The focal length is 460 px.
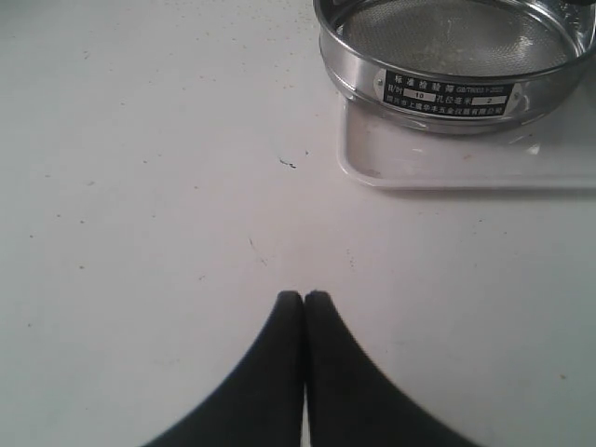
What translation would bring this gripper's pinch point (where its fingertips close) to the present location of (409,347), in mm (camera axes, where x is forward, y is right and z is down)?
(100, 52, 37)

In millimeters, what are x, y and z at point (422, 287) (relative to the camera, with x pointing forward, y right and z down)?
(242, 66, 44)

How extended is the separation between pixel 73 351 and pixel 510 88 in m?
0.252

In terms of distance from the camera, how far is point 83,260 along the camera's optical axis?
0.903 feet

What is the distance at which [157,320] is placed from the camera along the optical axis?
242 millimetres

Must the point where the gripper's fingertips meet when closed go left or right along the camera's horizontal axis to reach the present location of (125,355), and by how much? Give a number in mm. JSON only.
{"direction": "left", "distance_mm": 87}

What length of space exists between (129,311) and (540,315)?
8.25 inches

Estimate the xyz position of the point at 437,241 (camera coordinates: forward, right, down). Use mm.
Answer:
(262, 81, 22)

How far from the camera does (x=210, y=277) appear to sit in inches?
10.16

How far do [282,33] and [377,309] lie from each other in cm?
30.6

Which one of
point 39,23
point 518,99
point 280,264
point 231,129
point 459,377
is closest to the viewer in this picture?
point 459,377

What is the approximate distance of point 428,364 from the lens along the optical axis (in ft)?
0.699

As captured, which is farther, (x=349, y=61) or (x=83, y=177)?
(x=83, y=177)

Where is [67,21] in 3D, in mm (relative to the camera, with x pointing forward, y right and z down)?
(509, -251, -199)

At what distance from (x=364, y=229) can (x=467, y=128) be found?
0.080 m

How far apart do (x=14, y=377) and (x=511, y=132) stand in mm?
327

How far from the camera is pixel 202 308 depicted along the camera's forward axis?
0.245 m

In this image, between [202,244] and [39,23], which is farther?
[39,23]

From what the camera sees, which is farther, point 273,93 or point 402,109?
point 273,93

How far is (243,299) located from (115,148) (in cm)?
17.5

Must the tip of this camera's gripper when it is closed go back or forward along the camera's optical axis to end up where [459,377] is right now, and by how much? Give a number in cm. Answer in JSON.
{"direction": "forward", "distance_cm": 8.8}

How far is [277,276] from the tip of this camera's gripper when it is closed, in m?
0.136

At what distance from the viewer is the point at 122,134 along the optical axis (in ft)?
1.178

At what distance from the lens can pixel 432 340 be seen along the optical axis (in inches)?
8.70

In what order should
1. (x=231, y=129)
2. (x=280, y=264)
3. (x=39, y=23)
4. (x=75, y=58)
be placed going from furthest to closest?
(x=39, y=23)
(x=75, y=58)
(x=231, y=129)
(x=280, y=264)

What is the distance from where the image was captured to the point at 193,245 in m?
0.276

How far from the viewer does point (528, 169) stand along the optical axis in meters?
0.291
